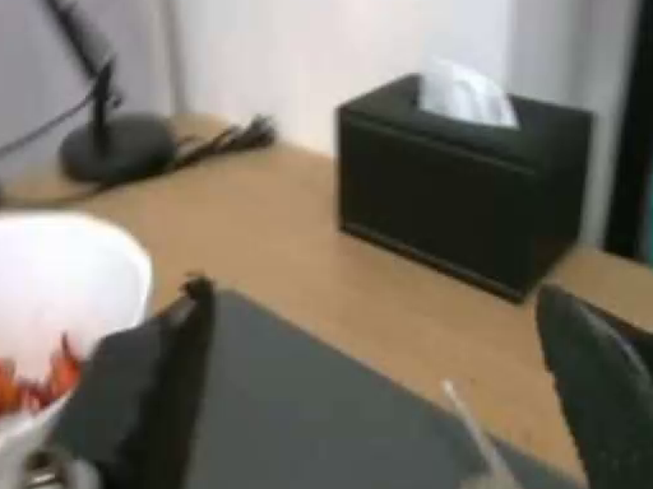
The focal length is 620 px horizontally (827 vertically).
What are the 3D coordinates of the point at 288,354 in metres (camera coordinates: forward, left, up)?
(0.470, 0.029, -0.063)

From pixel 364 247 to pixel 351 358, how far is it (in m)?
0.148

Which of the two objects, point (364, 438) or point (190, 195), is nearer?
point (364, 438)

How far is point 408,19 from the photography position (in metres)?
0.654

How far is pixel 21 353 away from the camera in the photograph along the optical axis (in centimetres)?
42.9

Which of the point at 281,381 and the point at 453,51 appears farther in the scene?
the point at 453,51

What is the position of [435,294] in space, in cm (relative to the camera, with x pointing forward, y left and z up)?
(52.3, -9.2, -3.2)

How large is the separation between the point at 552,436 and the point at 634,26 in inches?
15.28

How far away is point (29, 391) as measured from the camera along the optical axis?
16.12 inches

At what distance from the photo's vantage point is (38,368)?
0.430m

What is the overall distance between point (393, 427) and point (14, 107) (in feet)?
3.221

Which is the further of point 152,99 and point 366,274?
point 152,99

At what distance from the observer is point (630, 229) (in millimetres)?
678

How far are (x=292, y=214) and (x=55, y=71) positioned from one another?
2.241ft

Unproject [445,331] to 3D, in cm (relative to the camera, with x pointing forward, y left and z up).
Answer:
(48.3, -9.3, -5.1)

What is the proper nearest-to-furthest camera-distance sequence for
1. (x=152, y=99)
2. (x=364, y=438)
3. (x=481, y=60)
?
(x=364, y=438) < (x=481, y=60) < (x=152, y=99)

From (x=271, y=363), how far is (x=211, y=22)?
51.5 centimetres

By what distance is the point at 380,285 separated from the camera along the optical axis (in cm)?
54.0

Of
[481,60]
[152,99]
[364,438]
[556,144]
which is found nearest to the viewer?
[364,438]

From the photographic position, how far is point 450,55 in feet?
2.071

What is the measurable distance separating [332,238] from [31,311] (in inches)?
11.16

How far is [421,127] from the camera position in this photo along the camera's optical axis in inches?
20.86

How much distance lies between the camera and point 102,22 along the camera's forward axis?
0.961 m
